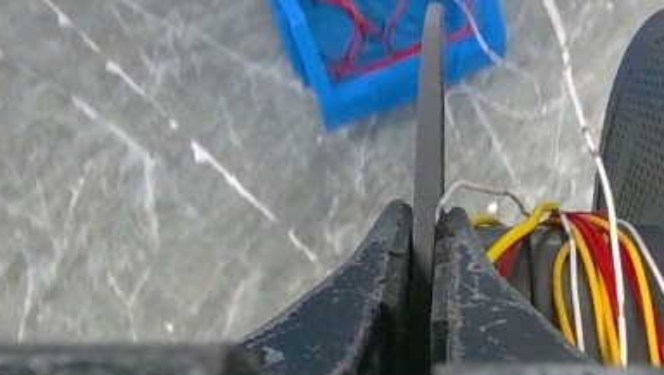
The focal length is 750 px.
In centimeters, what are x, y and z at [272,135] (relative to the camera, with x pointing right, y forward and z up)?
(-4.4, 60.2, 4.1)

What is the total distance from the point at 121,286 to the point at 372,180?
0.623ft

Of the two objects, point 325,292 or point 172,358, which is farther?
point 325,292

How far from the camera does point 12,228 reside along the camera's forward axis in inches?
23.29

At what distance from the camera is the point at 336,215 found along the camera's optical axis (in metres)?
0.562

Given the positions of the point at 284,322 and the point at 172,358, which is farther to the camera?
the point at 284,322

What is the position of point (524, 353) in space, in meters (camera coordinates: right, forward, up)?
(0.020, 0.077, -0.017)

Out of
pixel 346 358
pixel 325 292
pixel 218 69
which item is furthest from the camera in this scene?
pixel 218 69

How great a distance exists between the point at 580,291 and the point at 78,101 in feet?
1.782

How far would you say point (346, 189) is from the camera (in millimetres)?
571

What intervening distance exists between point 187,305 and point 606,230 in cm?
40.4

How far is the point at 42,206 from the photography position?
0.597 meters

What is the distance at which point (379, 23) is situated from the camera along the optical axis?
0.637m

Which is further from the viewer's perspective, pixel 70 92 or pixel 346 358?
pixel 70 92

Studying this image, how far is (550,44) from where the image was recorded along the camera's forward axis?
2.002 ft

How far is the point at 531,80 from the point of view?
596 millimetres

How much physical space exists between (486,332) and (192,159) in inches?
20.97

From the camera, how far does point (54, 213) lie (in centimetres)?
59.2

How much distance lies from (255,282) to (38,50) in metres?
0.291

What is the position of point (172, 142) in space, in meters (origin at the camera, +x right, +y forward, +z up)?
(-0.121, 0.609, 0.036)

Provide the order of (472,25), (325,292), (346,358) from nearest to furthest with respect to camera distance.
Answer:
(346,358) → (325,292) → (472,25)

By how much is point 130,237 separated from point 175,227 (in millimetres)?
32

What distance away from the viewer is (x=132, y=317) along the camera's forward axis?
546 mm
